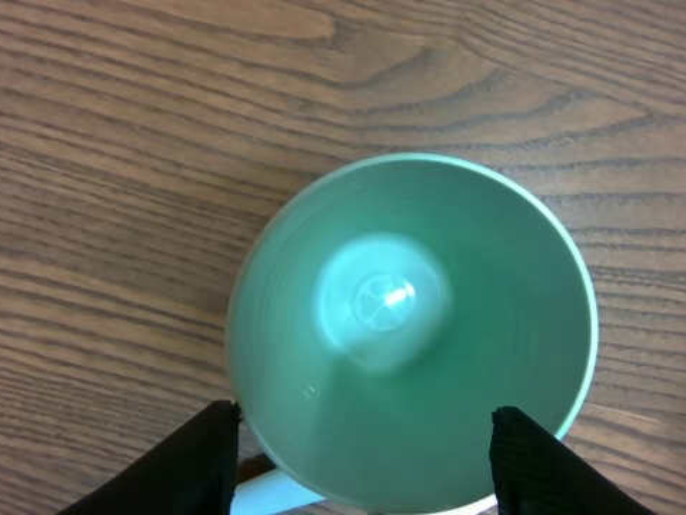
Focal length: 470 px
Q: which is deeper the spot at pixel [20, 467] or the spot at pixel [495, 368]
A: the spot at pixel [20, 467]
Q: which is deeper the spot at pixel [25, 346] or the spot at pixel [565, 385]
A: the spot at pixel [25, 346]
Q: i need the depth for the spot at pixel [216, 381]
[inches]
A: 7.0 inches
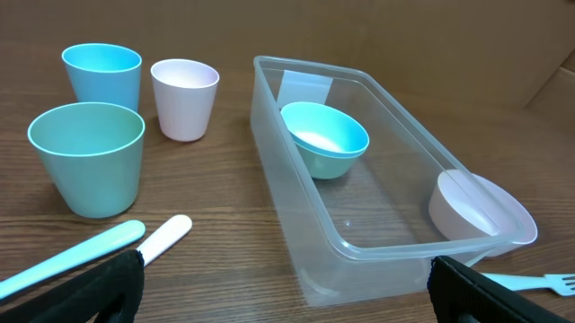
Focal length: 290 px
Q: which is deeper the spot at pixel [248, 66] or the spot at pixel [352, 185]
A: the spot at pixel [248, 66]
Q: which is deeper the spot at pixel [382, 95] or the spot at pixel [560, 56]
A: the spot at pixel [560, 56]
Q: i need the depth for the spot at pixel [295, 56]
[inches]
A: 24.3 inches
